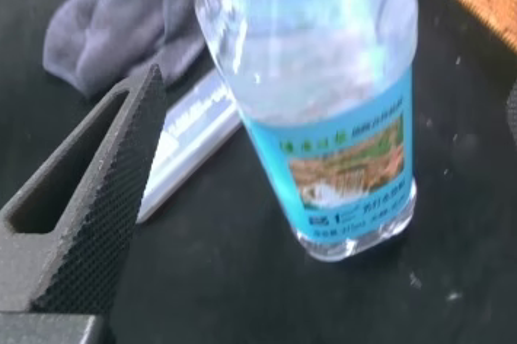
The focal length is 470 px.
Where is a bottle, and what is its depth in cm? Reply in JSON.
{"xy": [306, 8], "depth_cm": 11.5}
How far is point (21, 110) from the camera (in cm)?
30.9
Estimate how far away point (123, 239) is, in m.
0.097
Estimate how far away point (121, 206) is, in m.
0.096
